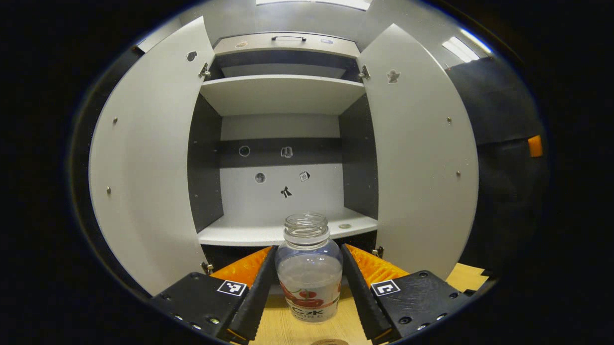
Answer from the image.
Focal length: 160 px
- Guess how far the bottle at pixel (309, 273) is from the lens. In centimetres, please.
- 9.9 cm
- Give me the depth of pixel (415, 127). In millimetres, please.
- 225 mm
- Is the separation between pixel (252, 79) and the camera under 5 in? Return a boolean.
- False
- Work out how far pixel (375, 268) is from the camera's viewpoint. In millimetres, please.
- 92 mm
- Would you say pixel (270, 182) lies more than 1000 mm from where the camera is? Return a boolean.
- False
